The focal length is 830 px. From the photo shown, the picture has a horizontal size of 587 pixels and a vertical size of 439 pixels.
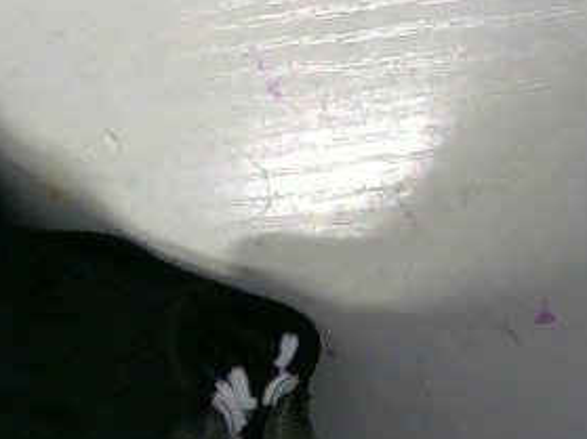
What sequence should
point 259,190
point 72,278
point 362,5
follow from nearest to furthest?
point 362,5 < point 259,190 < point 72,278

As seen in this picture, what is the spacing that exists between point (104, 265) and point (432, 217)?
69mm

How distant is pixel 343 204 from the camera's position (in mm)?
137

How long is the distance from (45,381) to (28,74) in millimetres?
69

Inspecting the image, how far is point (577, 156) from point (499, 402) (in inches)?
1.82

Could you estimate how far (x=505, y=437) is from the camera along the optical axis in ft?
0.465

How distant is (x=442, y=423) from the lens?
14.7 cm

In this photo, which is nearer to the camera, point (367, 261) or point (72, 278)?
point (367, 261)

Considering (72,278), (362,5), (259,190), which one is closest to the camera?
(362,5)

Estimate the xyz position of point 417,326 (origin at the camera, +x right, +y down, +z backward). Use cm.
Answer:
(2.1, 1.8, -14.0)

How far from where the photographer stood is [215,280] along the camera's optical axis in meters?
0.157

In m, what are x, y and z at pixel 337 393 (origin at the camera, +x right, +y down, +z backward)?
(0.008, 0.033, -0.156)

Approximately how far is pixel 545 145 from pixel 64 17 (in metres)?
0.084

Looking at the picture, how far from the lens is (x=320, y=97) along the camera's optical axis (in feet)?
0.427

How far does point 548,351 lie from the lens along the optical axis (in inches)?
5.14

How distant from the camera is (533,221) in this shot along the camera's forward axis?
12.2 cm

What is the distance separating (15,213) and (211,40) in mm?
67

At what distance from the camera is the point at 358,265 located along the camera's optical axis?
14.0 cm

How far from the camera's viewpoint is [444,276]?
13.3 centimetres

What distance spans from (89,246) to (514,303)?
0.086 metres

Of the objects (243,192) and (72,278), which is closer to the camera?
(243,192)

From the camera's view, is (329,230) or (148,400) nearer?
(329,230)

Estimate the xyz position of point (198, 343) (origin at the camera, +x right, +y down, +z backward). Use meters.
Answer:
(-0.017, 0.023, -0.150)
